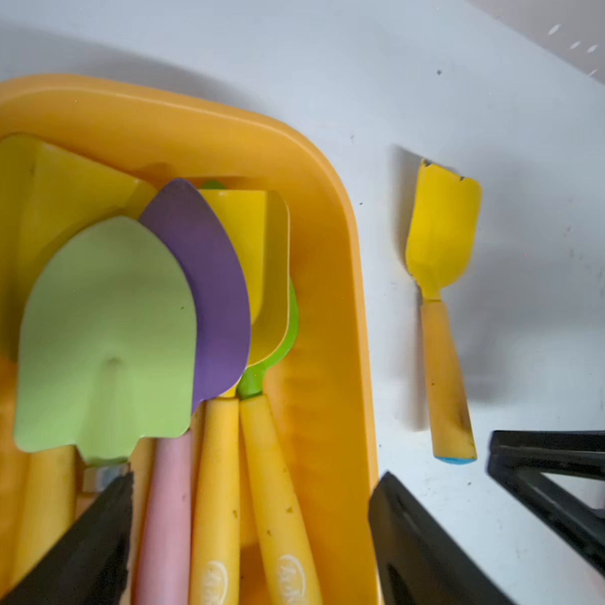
**Please estimate the fingertips' distance from the purple shovel at (178,217).**
0.112 m.

**Should the end effector go left or right so it's aligned with the yellow shovel at (447,194)?**
Right.

**Estimate how much forward motion is left before the fingertips draw level with the yellow shovel at (447,194).**
0.202 m.

**Before grasping, in my camera's picture, do I need to go up or down to point straight at the yellow shovel at (447,194)?**
Up.

